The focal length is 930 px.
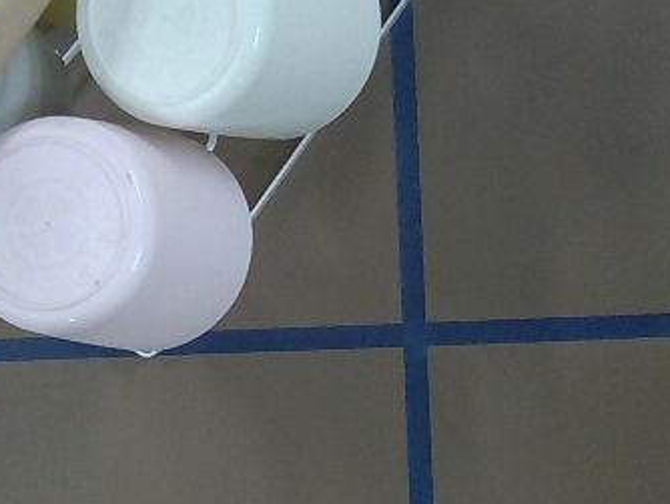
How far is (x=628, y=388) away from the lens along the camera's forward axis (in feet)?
1.31

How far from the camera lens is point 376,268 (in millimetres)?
400

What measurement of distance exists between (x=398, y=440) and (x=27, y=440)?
0.16 m

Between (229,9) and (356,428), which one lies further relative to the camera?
(356,428)

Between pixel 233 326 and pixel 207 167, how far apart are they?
0.12m

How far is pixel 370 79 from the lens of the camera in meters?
0.40

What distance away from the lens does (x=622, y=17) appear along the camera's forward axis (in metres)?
0.41

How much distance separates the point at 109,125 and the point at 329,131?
0.546 feet

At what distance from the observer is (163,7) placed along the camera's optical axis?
0.25 metres

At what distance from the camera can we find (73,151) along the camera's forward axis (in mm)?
240

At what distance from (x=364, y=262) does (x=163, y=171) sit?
0.527ft

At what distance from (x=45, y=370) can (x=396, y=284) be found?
156mm

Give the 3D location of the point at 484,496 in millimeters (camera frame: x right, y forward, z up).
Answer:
(62, 395, -102)

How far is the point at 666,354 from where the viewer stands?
0.40 metres

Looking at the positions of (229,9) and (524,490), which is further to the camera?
(524,490)

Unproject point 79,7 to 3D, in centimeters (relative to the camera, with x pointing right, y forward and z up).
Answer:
(-7.1, 25.7, 6.8)

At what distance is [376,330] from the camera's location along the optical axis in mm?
398

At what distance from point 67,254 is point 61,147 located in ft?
0.09

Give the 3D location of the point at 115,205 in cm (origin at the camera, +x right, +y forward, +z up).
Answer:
(-5.7, 23.9, 1.2)

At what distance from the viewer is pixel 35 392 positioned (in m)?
0.39

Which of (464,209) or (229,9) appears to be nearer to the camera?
(229,9)
